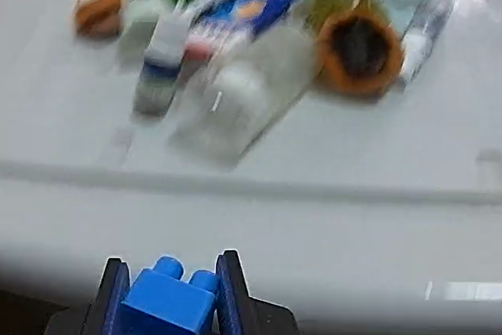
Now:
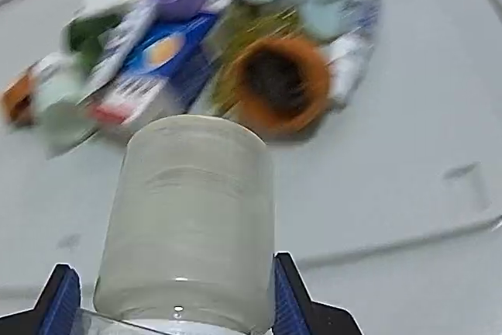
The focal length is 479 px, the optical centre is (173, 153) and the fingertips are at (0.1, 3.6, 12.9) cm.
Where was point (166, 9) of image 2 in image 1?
out of view
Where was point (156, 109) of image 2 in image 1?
[235, 53]
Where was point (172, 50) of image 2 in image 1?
[257, 11]
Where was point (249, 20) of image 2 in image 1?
[332, 2]
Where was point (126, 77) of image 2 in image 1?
[214, 21]
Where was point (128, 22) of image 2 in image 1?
out of view
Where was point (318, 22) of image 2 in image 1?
[392, 17]
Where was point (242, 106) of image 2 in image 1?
[325, 64]
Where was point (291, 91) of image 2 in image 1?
[371, 62]
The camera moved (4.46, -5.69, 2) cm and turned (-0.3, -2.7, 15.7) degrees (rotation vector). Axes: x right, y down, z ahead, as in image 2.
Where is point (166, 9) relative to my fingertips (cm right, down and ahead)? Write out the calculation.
Match in image 1: out of view, so can't triangulate
Depth by eye: about 30.3 cm
Right of the camera: about -0.5 cm
Down from the camera: about -9.4 cm
From the fingertips = (right, down, depth) - fingertips = (-0.5, -9.4, 30.3) - (0.1, 3.6, 12.9) = (-0.6, -13.0, 17.4) cm
Would the fingertips close on that exact spot? no
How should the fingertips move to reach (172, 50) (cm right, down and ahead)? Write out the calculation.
Match in image 1: (257, 11)
Lens distortion: too large to triangulate
Depth by eye: about 29.1 cm
Right of the camera = (x - centre x) * depth / focal length = (172 - 173) * 29.1 / 479 = -0.1 cm
Down from the camera = (y - centre y) * depth / focal length = (50 - 153) * 29.1 / 479 = -6.3 cm
From the fingertips = (right, down, depth) - fingertips = (-0.1, -6.3, 29.1) - (0.1, 3.6, 12.9) = (-0.2, -9.9, 16.2) cm
Would the fingertips close on that exact spot? no
